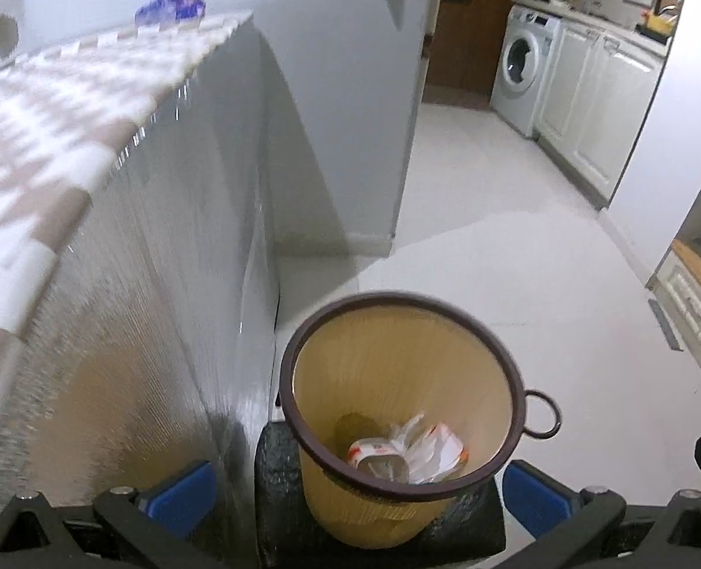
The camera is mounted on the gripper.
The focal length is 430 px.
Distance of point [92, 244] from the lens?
The depth is 162mm.

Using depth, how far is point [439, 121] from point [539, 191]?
Somewhere around 823mm.

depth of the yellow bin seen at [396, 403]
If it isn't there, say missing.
Close to 581mm.

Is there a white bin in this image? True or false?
False

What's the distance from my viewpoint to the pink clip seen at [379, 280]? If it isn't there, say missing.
missing

